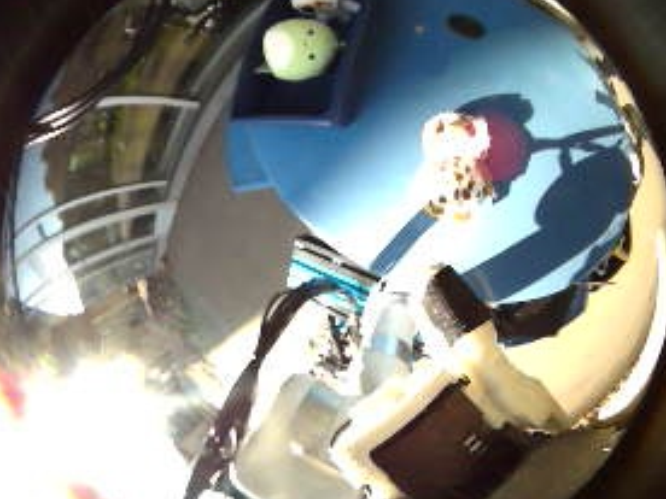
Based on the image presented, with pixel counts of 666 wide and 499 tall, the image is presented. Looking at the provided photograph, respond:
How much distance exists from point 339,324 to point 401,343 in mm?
292

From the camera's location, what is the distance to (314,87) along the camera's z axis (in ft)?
0.93

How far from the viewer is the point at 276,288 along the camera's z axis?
161.8cm

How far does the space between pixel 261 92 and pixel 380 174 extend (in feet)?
1.03

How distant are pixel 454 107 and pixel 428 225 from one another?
8.04 inches

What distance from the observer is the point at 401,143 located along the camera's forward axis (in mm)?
264

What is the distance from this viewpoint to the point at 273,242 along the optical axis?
1459 mm

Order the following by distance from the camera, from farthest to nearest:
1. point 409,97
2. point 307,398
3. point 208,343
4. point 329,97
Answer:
point 208,343 → point 329,97 → point 409,97 → point 307,398

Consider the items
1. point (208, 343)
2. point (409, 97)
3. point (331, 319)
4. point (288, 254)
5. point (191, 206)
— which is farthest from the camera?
point (208, 343)

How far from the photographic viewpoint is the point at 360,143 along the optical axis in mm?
291

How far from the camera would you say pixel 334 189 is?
0.34 meters

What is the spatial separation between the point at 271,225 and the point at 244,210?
0.32 metres

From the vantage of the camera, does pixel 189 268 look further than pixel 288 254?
Yes

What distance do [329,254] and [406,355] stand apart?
0.27 metres

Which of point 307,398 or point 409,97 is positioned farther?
point 409,97

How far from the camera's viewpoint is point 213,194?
1627 millimetres

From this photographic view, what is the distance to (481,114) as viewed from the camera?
19.0 cm

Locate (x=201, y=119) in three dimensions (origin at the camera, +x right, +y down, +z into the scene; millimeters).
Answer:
(-1197, -1187, 1213)

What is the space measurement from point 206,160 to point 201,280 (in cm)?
170.3

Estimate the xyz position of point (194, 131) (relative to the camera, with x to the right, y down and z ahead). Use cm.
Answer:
(-131.1, -112.0, 127.6)

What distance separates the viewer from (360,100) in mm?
264

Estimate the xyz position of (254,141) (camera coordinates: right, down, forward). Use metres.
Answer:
(-0.189, -0.261, 0.384)

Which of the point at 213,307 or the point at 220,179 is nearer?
the point at 220,179
